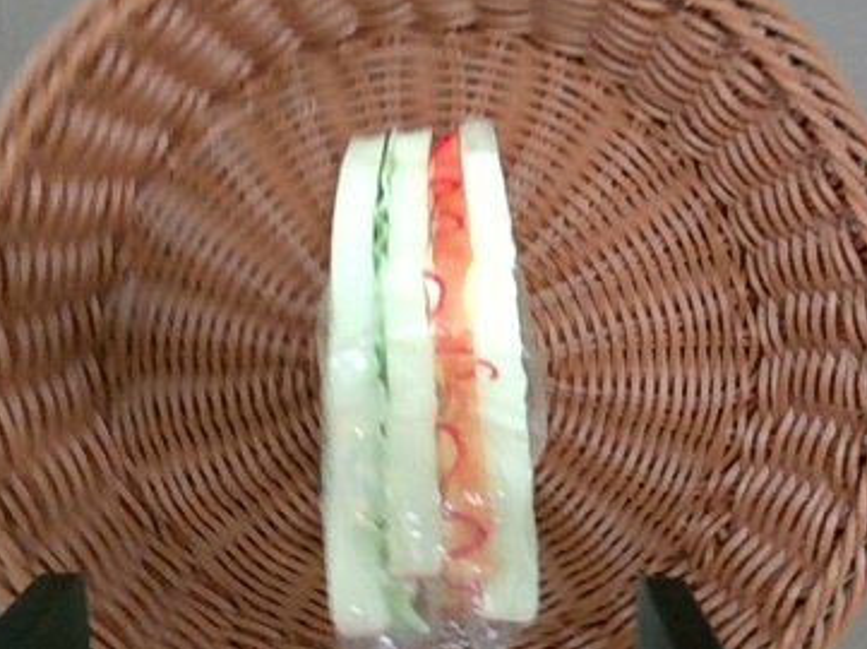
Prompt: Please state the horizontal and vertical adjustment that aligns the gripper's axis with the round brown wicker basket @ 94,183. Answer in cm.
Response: left: 9.4 cm, up: 6.5 cm

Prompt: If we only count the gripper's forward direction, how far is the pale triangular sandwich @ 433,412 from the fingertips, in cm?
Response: 6.3 cm

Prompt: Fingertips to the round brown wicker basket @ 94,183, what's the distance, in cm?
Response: 18.0 cm

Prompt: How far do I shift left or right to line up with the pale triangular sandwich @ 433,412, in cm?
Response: right: 1.1 cm

